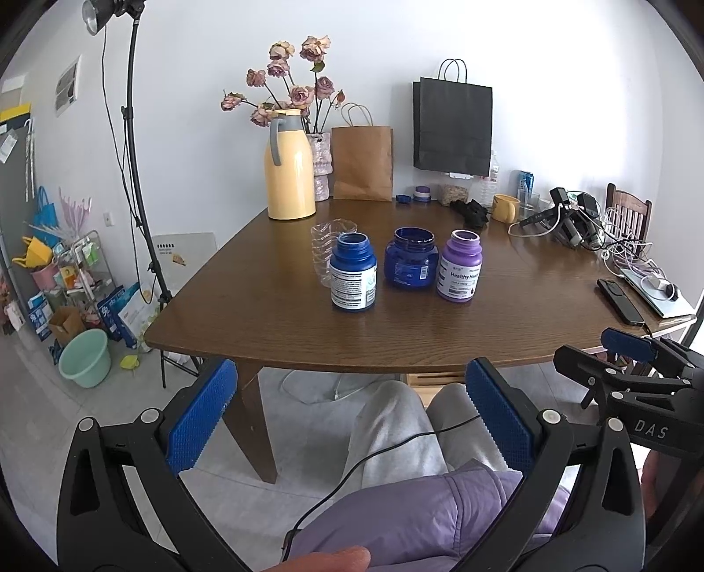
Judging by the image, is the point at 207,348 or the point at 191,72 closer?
the point at 207,348

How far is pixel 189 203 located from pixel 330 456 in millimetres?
1164

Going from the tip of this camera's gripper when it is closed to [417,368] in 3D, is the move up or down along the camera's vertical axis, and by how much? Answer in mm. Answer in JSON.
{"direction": "down", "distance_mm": 63}

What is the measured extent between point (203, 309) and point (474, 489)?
425mm

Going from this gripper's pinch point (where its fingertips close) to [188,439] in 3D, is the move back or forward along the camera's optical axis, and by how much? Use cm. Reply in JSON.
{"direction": "back", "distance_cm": 6.8}

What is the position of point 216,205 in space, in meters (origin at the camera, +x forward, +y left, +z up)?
(1.011, 0.552, 0.315)

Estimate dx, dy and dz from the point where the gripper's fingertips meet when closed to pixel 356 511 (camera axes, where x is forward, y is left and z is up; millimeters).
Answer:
(75, -8, -206)

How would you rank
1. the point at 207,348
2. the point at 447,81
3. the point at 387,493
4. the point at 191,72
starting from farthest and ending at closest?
1. the point at 191,72
2. the point at 447,81
3. the point at 207,348
4. the point at 387,493

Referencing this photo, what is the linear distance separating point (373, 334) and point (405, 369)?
2.51 inches

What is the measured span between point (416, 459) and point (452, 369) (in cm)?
15.9

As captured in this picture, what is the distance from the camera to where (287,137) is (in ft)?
1.97

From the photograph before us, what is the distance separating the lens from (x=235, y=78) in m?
0.74

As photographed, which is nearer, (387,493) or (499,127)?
(387,493)

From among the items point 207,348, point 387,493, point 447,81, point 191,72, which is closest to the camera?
point 387,493

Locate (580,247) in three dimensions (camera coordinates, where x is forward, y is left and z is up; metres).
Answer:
(0.614, -0.727, 0.105)

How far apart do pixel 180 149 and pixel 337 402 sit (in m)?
1.24

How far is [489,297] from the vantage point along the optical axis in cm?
39.6

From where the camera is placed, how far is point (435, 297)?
0.40 meters

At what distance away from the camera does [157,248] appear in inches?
44.77

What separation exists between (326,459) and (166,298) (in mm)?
825

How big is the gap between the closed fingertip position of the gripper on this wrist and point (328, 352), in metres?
0.18

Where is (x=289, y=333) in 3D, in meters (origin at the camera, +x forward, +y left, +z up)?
(0.331, 0.075, -0.066)

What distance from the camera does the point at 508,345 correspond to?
29.9cm

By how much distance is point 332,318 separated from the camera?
356 mm

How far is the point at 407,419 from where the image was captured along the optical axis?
0.41 meters

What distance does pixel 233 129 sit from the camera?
849mm
